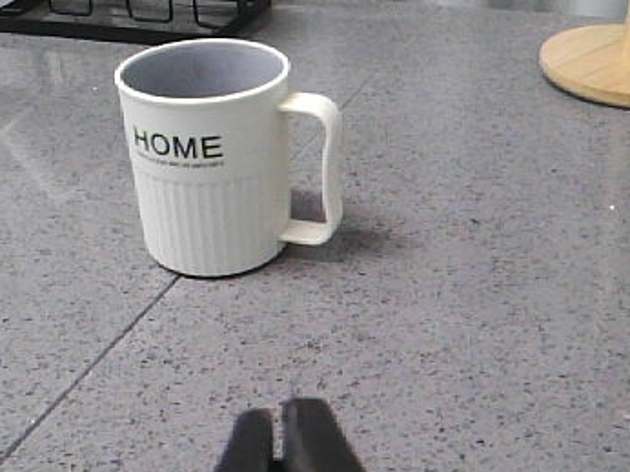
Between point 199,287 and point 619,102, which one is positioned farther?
point 619,102

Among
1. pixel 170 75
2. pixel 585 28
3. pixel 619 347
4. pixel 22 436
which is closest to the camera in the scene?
pixel 22 436

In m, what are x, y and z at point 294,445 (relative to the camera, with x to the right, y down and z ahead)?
(-0.002, 0.023, 0.100)

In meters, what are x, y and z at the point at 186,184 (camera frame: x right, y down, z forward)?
(-0.059, -0.024, 0.410)

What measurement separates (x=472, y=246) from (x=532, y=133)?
0.142 m

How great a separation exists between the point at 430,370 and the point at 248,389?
7.7cm

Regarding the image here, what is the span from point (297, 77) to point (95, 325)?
1.016 feet

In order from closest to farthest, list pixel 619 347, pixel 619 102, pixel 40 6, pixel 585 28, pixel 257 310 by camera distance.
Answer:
pixel 619 347
pixel 257 310
pixel 619 102
pixel 585 28
pixel 40 6

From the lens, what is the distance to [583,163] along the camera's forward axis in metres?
0.537

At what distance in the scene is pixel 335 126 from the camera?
0.414 metres

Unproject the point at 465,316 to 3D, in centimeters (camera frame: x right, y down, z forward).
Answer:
(6.8, 3.6, 41.2)

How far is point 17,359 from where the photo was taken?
0.390 metres

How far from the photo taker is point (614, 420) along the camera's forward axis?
1.161 ft

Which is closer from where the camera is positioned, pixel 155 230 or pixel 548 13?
pixel 155 230

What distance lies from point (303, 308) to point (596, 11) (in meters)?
0.490

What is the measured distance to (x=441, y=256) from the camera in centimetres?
45.4

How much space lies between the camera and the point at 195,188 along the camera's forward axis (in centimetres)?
41.1

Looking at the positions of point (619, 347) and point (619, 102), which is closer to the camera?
point (619, 347)

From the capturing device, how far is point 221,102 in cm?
39.1

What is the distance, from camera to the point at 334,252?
1.507 feet

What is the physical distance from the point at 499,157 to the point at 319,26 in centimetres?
27.1

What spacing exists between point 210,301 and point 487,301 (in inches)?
5.09

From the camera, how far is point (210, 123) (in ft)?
1.294
